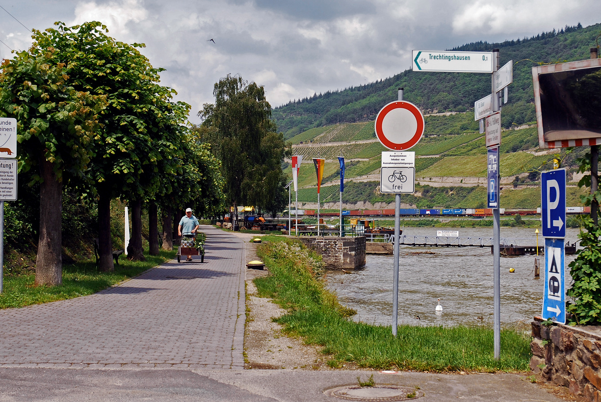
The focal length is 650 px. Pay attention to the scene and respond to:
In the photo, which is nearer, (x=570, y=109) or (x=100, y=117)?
(x=570, y=109)

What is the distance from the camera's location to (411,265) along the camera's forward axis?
5489cm

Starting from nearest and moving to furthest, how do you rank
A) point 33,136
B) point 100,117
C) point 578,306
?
point 578,306, point 33,136, point 100,117

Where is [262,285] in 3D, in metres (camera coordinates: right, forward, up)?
(-0.95, 16.41, -2.13)

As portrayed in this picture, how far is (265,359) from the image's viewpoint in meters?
7.79

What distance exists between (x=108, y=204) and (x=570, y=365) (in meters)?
15.3

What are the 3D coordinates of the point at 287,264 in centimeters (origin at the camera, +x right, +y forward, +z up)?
(-52, 2694, -265)

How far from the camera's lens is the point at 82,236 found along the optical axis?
22591 millimetres

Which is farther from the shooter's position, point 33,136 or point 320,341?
point 33,136

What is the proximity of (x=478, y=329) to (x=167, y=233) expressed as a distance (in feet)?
85.6

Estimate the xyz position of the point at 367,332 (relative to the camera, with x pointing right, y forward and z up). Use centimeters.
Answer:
(97, 929, -190)

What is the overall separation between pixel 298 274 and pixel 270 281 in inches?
260

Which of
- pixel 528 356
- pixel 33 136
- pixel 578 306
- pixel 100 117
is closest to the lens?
pixel 578 306

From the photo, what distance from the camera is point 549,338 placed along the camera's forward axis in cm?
662

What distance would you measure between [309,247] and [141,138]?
95.9 ft

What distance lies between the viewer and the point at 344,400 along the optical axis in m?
5.84

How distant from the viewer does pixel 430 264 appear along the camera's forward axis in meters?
55.3

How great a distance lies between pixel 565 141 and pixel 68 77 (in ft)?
41.2

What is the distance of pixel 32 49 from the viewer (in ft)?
52.7

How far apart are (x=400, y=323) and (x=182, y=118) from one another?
9.08 m

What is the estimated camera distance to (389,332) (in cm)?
937

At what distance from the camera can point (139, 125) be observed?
56.5ft
